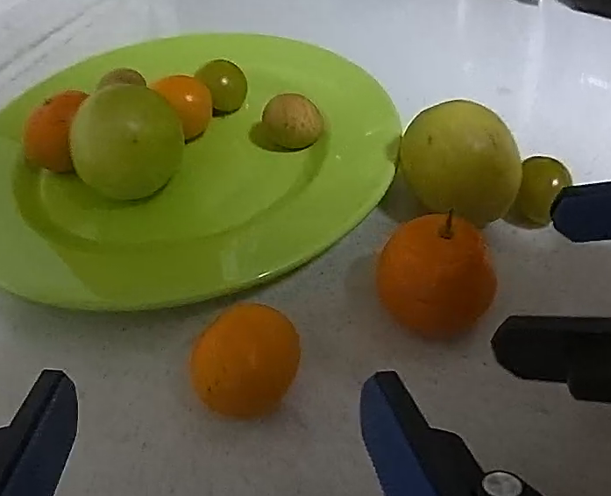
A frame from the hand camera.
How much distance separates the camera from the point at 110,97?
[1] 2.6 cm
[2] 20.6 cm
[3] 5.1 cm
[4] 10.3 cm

[2]

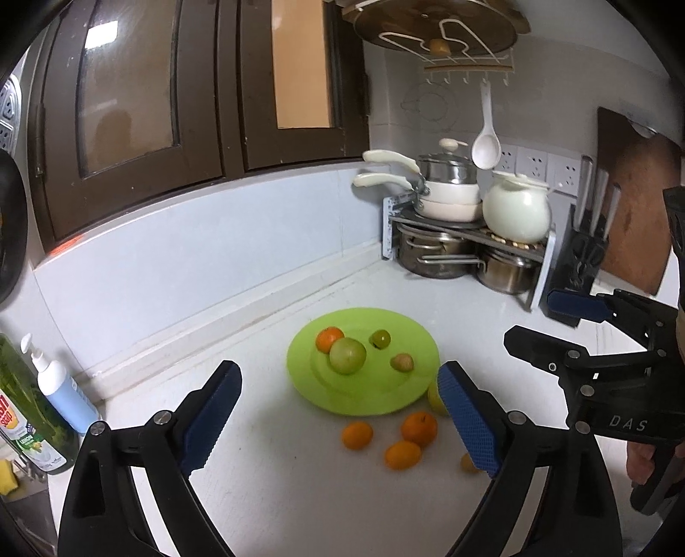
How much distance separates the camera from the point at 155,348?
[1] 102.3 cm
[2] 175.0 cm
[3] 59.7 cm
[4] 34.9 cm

[4]

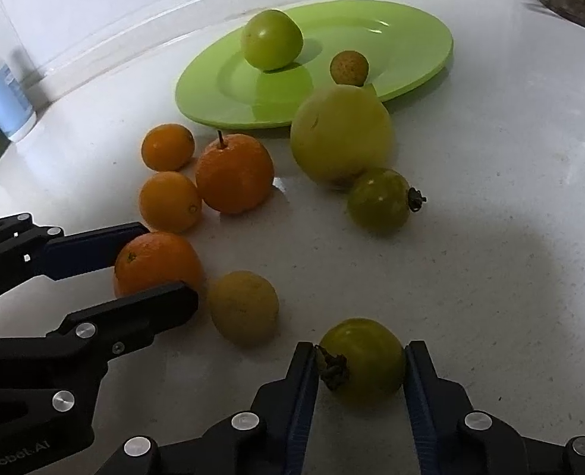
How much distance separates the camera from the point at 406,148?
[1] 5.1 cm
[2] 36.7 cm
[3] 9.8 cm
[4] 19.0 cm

[4]

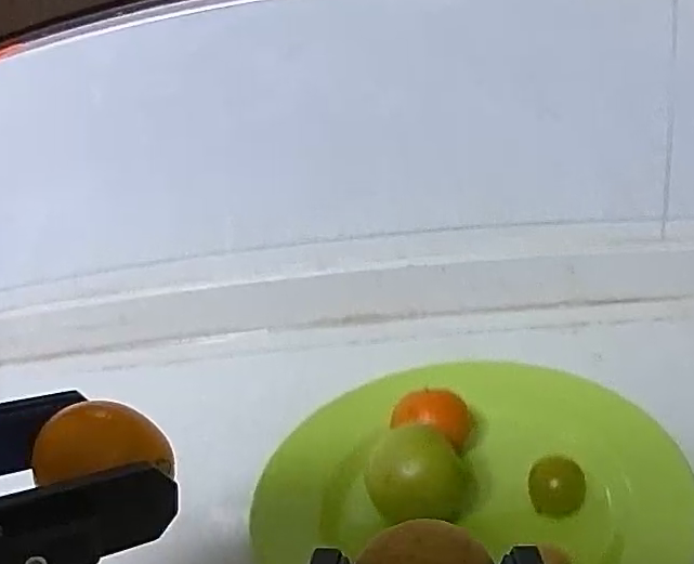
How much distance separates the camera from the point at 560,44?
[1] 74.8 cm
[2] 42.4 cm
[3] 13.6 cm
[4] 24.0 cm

[2]

